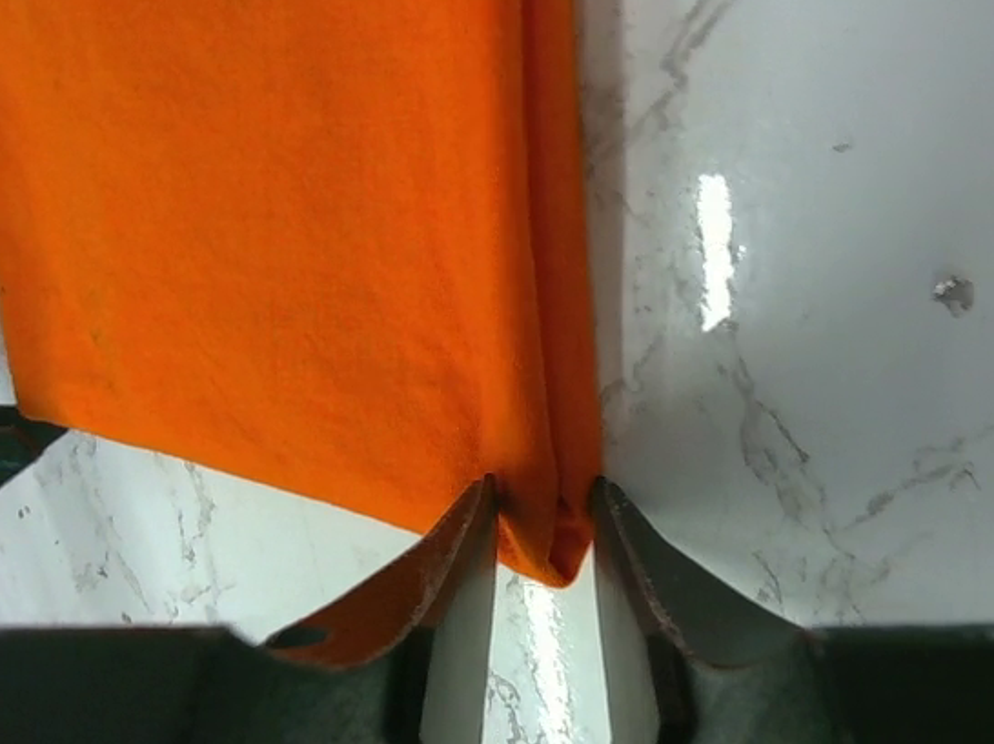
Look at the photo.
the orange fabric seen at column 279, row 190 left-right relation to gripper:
left
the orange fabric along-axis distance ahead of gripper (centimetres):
6
